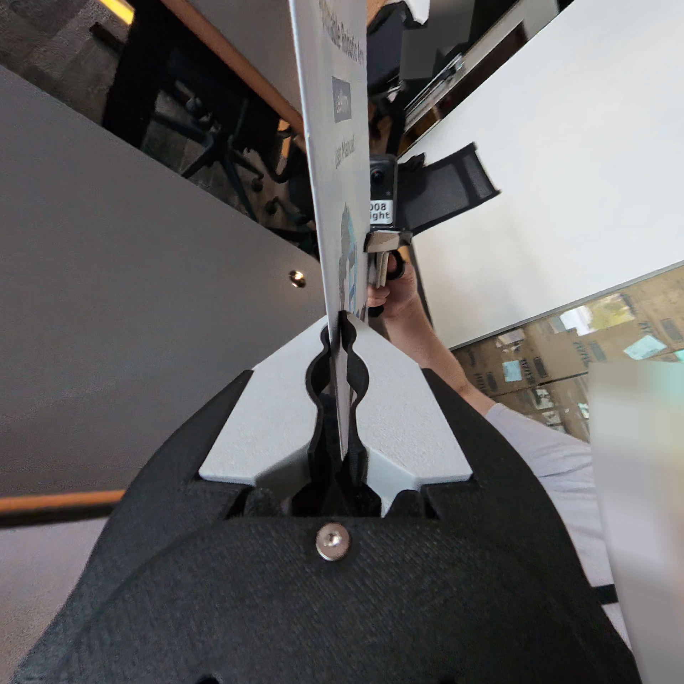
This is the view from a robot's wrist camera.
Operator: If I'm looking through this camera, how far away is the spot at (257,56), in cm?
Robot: Approx. 57.0 cm
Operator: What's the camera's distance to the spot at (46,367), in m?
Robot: Approx. 0.237 m
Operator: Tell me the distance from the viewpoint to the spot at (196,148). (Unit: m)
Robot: Approx. 1.435 m
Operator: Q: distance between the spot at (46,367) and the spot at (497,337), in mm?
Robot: Approx. 2597 mm
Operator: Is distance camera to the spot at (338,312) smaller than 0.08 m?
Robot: No
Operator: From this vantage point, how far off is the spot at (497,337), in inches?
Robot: Approx. 92.3 in
